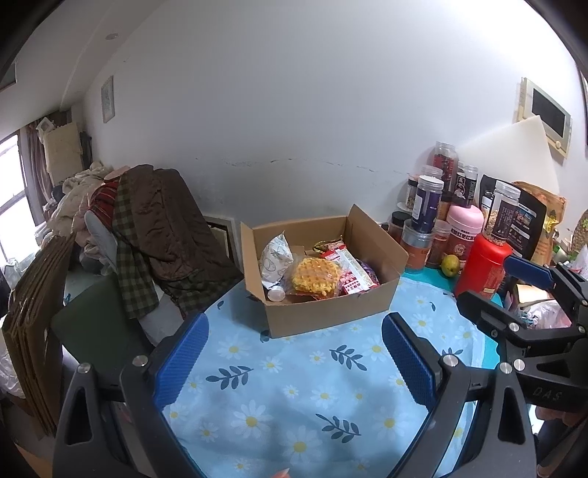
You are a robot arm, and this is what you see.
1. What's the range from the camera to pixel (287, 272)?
43.7 cm.
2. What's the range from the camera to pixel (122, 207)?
58.9 cm.
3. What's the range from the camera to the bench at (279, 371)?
30.3 cm.
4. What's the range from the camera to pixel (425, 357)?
6.9 cm.
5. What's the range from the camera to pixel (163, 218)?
73.1 cm.
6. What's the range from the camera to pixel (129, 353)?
75.4 cm.
